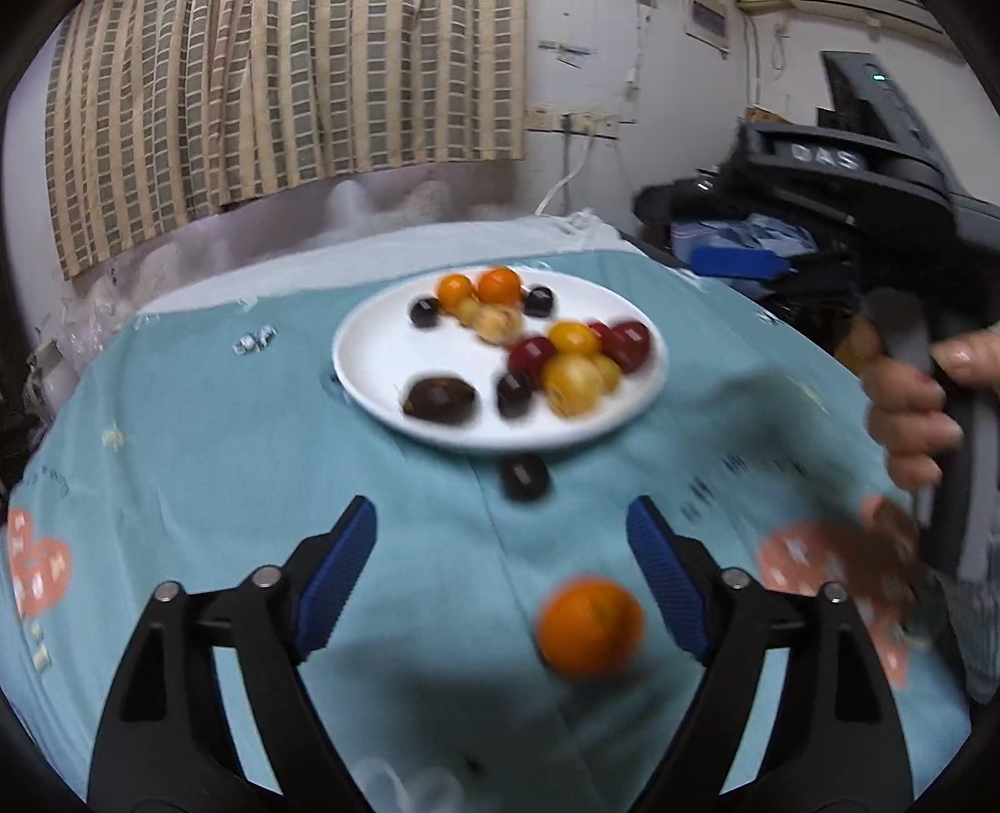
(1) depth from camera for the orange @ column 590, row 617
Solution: 12.6cm.
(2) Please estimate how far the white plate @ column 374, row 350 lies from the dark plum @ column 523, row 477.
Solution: 17.4cm.
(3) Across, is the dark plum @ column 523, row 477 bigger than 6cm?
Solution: No.
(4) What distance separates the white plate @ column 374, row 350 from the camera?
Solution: 30.3cm.
